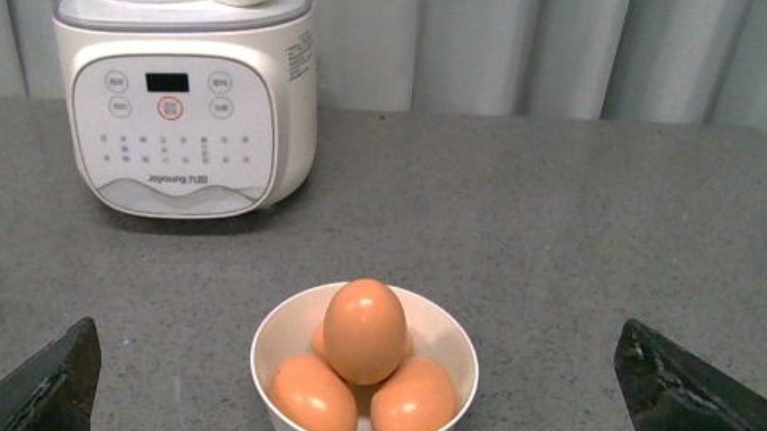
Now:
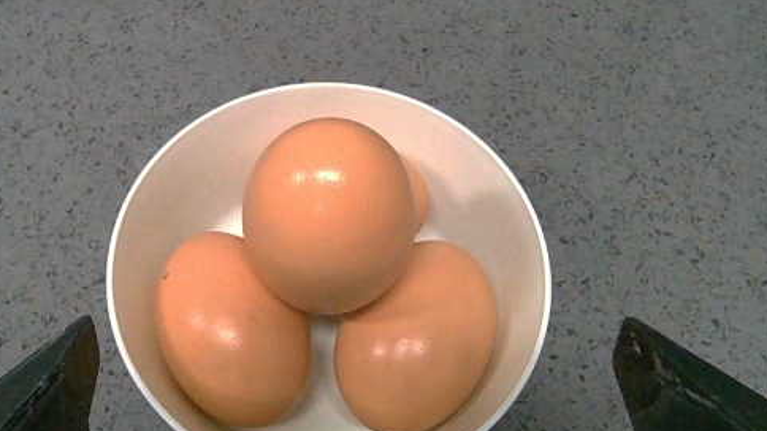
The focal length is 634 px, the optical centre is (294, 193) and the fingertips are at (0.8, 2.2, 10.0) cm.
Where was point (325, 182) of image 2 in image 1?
[366, 305]
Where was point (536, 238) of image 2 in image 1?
[468, 347]
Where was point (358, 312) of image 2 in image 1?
[380, 384]
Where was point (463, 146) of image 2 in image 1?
[430, 312]
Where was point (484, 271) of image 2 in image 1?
[443, 368]
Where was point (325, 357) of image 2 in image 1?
[364, 410]
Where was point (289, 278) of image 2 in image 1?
[347, 361]
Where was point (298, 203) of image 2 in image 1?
[353, 317]
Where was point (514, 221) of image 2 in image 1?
[459, 344]
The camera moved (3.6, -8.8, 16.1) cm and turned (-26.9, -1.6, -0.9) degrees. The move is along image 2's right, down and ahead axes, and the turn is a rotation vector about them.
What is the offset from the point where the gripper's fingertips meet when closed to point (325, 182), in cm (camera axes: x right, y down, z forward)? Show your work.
Same point in image 1: (366, 305)
Lens distortion: small
Without the rotation = (366, 305) rotated by (26.9, 1.6, 0.9) degrees = (387, 2)
Disparity in y = 2 − 182 = -180 px
Pixels from centre = 2 − 193 = -191 px
Depth = (focal length × move down − pixels from centre × move ahead) / disparity = (634 × (-8.8) − (-191) × 16.1) / (-180) = (-5579.2 − (-3075.1)) / (-180) = -2504.1 / (-180) = 13.9 cm
Right of the camera = (x − centre x) × depth / focal length = (325 − 294) × 13.9 / 634 = 0.7 cm
Down from the camera = (y − centre y) × depth / focal length = (182 − 193) × 13.9 / 634 = -0.2 cm
From the fingertips = (right, down, depth) − fingertips = (0.7, -0.2, 13.9) − (0.8, 2.2, 10.0) = (-0.1, -2.4, 3.9) cm
Between the fingers? no
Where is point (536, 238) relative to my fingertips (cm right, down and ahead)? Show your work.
Same point in image 1: (468, 347)
Lens distortion: small
Without the rotation = (468, 347) rotated by (26.9, 1.6, 0.9) degrees = (487, 47)
Disparity in y = 47 − 238 = -191 px
Pixels from centre = 47 − 193 = -146 px
Depth = (focal length × move down − pixels from centre × move ahead) / disparity = (634 × (-8.8) − (-146) × 16.1) / (-191) = (-5579.2 − (-2350.6)) / (-191) = -3228.6 / (-191) = 16.9 cm
Right of the camera = (x − centre x) × depth / focal length = (536 − 294) × 16.9 / 634 = 6.5 cm
Down from the camera = (y − centre y) × depth / focal length = (238 − 193) × 16.9 / 634 = 1.2 cm
From the fingertips = (right, down, depth) − fingertips = (6.5, 1.2, 16.9) − (0.8, 2.2, 10.0) = (5.7, -1.0, 6.9) cm
Between the fingers? no
